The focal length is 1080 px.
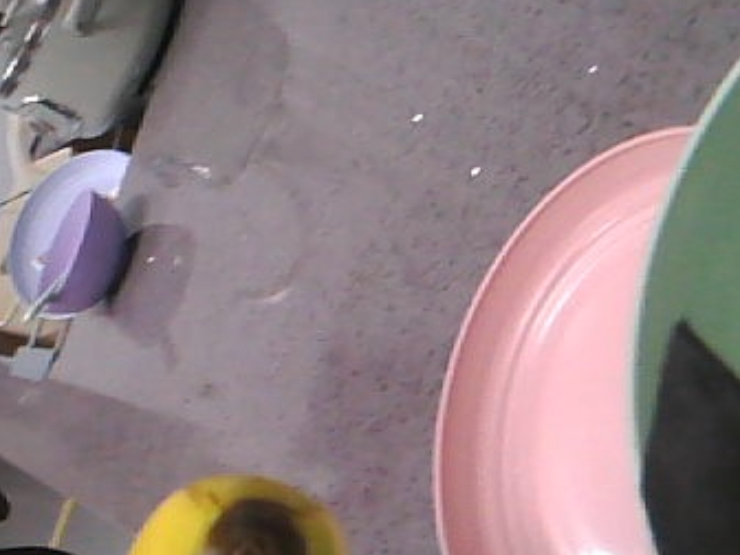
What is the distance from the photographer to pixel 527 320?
45.5 centimetres

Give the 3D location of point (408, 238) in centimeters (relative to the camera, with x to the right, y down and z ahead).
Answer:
(2.1, -2.1, 59.0)

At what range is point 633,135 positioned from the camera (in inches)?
18.15

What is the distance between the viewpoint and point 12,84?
3.977ft

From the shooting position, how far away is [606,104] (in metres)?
0.483

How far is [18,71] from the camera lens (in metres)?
1.204

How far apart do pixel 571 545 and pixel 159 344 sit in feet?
1.750

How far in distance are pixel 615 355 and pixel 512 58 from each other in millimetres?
204

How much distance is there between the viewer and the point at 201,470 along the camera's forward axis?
0.717 metres

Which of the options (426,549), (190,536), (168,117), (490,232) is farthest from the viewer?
(168,117)

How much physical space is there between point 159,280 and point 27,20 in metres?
0.465

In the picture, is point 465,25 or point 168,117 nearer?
point 465,25

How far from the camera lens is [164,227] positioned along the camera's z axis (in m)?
0.995

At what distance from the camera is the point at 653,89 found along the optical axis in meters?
0.460

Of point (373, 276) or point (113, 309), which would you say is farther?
point (113, 309)

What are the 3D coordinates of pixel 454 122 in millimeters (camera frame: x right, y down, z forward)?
(46, -85, 593)

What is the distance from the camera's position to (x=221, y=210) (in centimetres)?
87.4

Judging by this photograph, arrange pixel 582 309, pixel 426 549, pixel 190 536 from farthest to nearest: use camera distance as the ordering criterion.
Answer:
pixel 426 549, pixel 582 309, pixel 190 536

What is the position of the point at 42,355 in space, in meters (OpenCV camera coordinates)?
(-0.369, 0.089, 1.217)

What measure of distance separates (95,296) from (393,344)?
0.574 meters

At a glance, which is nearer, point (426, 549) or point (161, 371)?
point (426, 549)

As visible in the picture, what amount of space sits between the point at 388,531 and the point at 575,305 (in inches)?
5.66

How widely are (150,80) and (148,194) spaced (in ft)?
0.813
